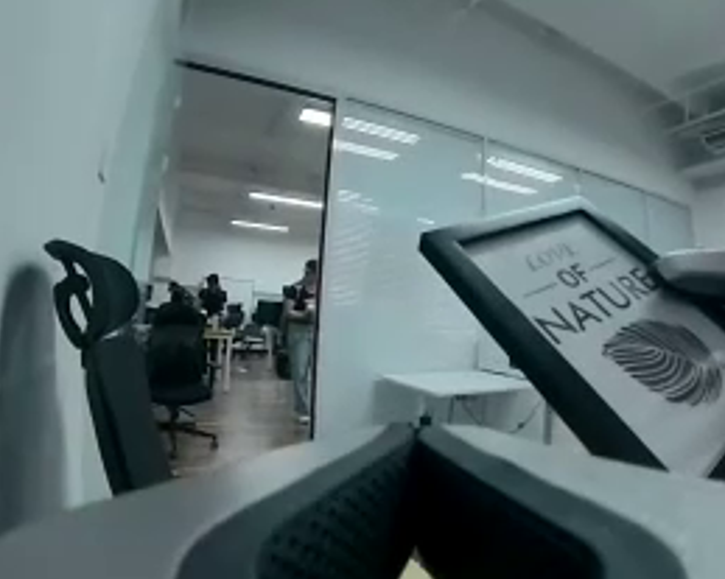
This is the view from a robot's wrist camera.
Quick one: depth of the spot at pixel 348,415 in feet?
7.7ft
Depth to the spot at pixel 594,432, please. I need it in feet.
0.5ft
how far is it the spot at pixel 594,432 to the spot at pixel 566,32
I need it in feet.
11.9ft
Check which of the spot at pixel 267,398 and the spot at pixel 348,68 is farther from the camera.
the spot at pixel 267,398
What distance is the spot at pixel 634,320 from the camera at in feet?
0.7ft
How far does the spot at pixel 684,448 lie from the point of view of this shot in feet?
0.5ft
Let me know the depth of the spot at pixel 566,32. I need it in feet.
8.9ft
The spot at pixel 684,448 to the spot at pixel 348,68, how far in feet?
8.5ft
